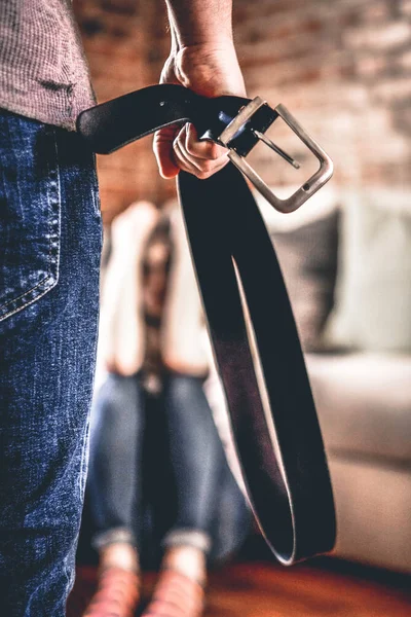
- depth to the rolled-up jean cuff at pixel column 188, row 539 (centimeters): 229
